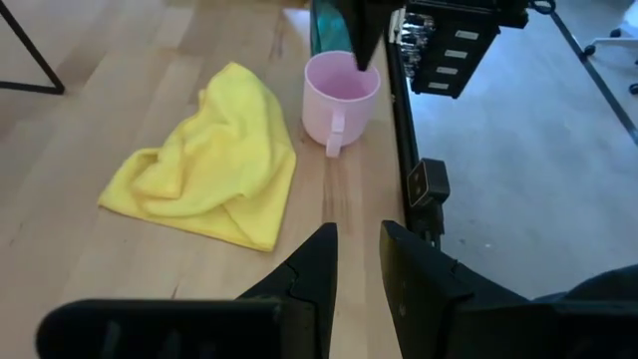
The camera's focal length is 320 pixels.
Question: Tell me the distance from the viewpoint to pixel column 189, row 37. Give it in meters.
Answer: About 0.517 meters

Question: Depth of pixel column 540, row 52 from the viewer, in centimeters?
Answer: About 230.8 centimeters

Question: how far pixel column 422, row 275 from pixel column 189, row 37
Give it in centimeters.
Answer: About 56.6 centimeters

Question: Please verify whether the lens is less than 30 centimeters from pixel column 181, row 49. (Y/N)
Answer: N

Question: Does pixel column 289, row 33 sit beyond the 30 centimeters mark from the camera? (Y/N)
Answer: Y

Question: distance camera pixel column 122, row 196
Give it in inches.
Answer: About 13.4 inches

